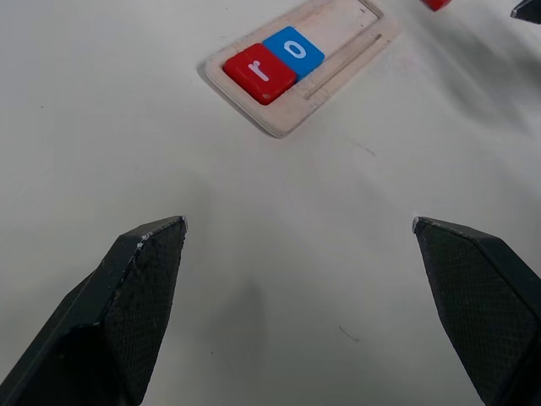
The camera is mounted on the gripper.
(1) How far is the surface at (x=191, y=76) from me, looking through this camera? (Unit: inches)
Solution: 6.7 in
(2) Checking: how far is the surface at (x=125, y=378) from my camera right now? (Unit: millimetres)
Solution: 64 mm
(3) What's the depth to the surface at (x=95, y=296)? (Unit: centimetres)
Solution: 6.0 cm
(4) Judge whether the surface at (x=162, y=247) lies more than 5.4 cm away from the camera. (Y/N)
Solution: Y
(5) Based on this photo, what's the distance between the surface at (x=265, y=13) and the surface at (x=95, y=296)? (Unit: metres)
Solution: 0.211 m
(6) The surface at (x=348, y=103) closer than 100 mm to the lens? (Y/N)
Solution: N
